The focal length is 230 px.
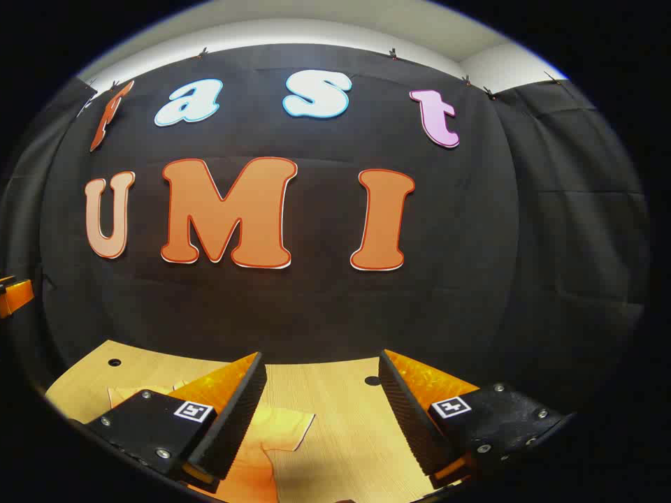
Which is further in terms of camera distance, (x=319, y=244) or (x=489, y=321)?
(x=489, y=321)

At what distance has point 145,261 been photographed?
18.38 inches

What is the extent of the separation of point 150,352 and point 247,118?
0.907 meters

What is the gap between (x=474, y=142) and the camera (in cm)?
62.7

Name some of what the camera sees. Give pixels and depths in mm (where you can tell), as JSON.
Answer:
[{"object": "sleeve", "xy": [284, 427]}, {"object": "wooden table", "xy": [342, 419], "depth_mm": 381}]

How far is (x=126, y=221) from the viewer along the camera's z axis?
1.410 feet

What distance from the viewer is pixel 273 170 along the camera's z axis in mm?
502

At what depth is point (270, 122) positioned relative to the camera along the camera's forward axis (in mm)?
483

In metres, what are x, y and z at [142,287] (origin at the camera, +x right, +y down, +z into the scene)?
(-0.571, 0.119, 0.476)

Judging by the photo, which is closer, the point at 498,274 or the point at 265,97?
the point at 265,97

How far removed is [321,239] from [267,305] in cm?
24.7

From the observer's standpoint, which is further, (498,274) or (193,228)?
(498,274)

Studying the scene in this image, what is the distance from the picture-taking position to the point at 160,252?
473 millimetres

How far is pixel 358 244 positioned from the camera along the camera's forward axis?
0.586 meters

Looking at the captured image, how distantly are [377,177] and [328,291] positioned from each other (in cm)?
37.4

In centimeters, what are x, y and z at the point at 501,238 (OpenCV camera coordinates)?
(65.7, -6.2, 70.6)

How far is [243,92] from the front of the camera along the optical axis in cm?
44.8

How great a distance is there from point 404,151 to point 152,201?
723 millimetres
